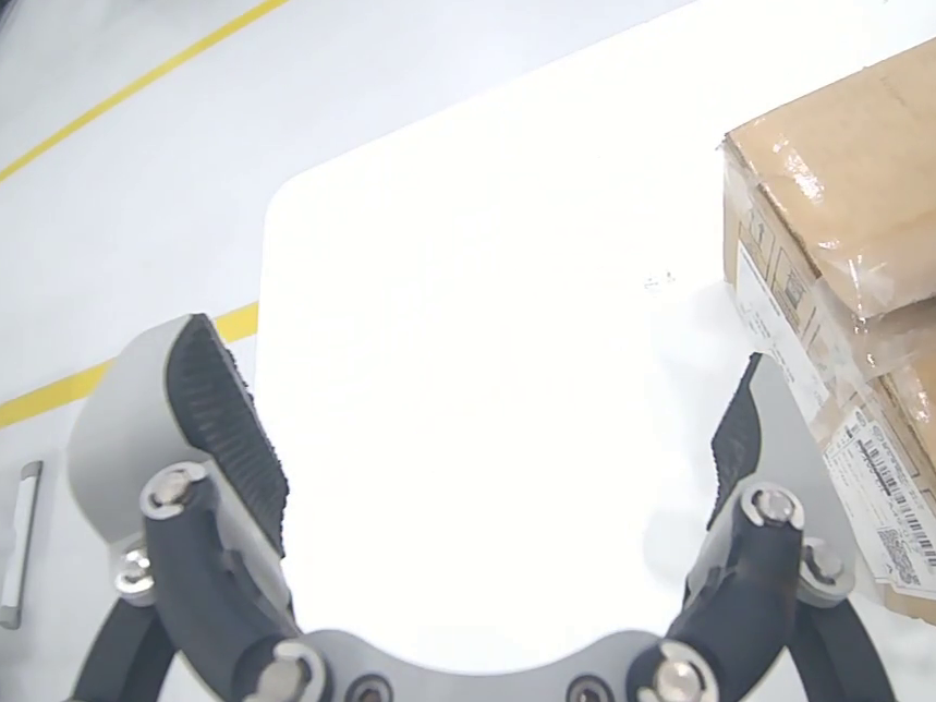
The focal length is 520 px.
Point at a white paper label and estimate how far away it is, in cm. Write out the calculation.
Pixel: (903, 543)
Opposite edges: (842, 424), (932, 598)
Size in pixels = sqrt((932 - 842)**2 + (598 - 424)**2) = 196 px
Physical size ~ 8.2 cm
Distance from the camera = focal length * physical size / size in pixels = 520 * 8.2 / 196 = 21.8 cm
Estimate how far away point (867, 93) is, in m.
0.235
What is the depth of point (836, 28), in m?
0.429
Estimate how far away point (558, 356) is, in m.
0.423
